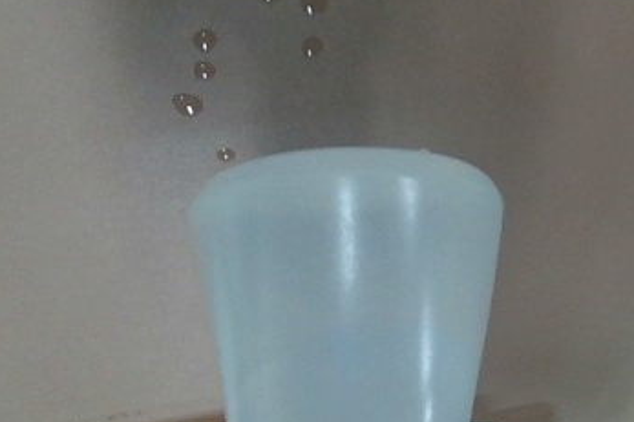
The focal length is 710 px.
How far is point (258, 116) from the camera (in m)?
0.349
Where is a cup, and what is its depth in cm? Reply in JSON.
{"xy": [349, 260], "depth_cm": 12.9}
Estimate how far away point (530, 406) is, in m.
0.588
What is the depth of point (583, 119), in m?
0.406
